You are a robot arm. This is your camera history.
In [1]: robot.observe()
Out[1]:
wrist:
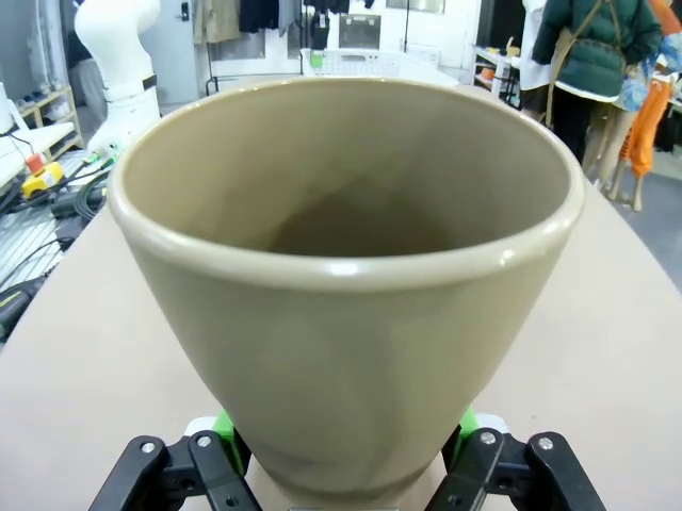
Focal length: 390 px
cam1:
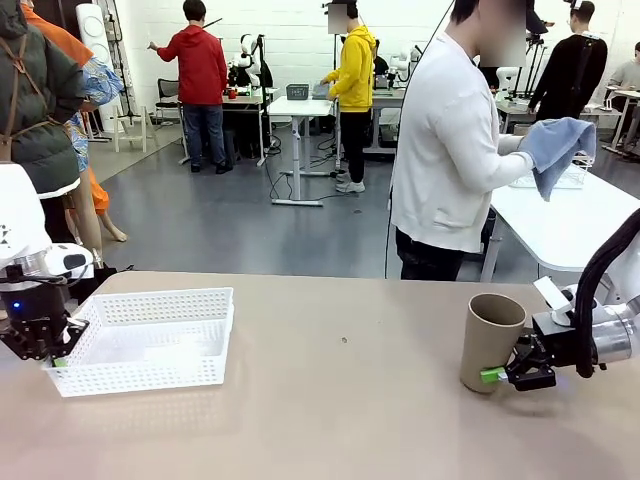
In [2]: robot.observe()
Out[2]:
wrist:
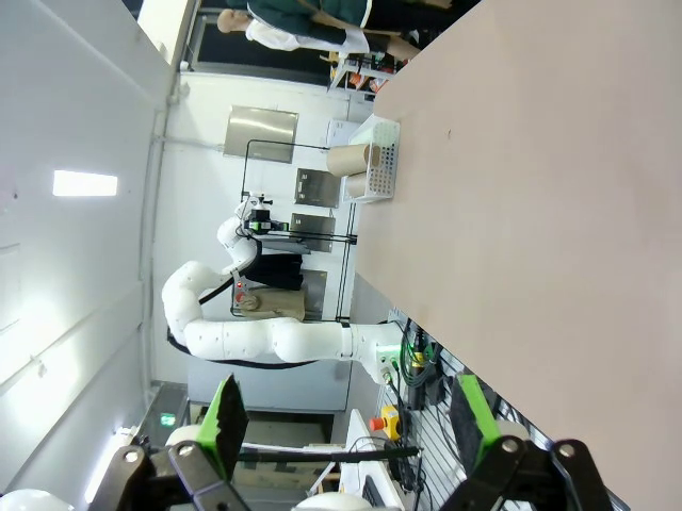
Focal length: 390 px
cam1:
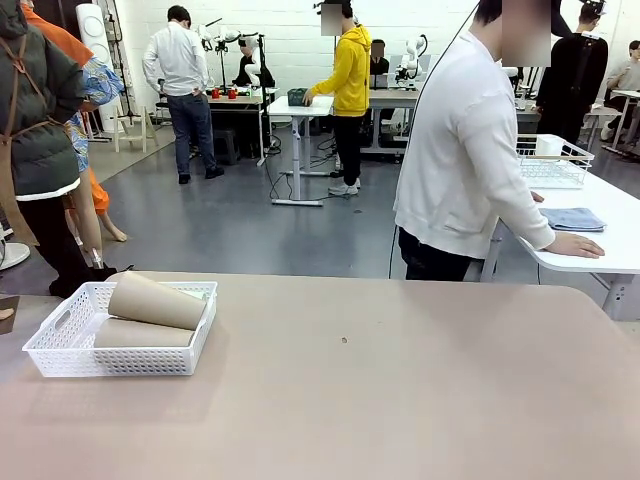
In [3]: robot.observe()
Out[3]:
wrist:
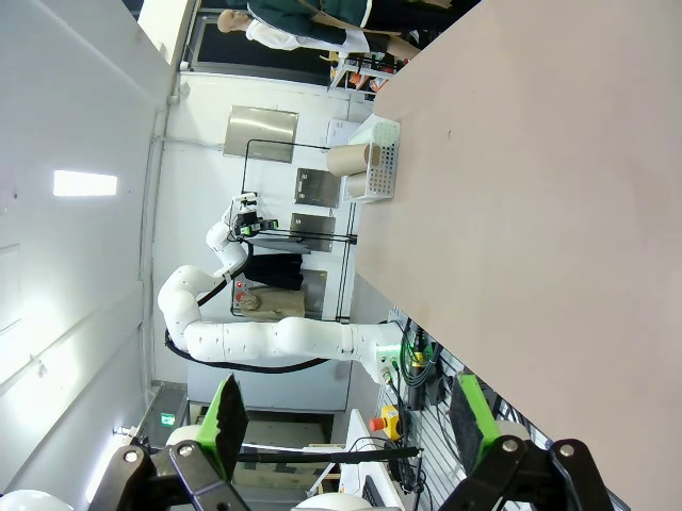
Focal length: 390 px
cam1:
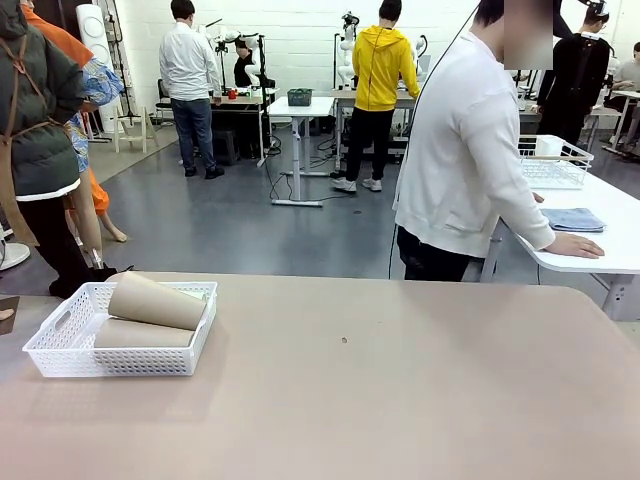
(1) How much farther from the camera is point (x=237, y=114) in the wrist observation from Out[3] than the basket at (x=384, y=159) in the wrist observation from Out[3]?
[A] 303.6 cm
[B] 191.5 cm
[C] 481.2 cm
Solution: [A]
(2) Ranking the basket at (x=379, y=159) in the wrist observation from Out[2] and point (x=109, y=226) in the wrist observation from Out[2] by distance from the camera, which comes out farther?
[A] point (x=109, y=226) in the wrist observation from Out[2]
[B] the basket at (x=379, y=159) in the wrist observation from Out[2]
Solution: [A]
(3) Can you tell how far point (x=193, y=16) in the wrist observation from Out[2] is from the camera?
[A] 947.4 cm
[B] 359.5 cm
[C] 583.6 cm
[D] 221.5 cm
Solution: [B]
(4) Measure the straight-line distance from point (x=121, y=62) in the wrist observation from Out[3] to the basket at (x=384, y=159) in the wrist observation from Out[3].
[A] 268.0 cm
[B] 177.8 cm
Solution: [A]
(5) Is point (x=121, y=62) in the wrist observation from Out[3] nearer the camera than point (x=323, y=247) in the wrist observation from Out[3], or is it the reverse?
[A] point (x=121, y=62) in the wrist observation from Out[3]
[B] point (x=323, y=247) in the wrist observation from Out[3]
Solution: [A]
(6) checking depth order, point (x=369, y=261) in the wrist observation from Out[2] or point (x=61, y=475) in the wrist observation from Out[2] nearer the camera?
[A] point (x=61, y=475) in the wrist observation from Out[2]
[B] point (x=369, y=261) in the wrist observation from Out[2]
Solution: [B]
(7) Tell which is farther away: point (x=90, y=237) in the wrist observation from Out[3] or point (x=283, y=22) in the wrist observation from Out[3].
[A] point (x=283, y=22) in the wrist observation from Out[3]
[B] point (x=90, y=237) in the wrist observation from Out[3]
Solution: [B]
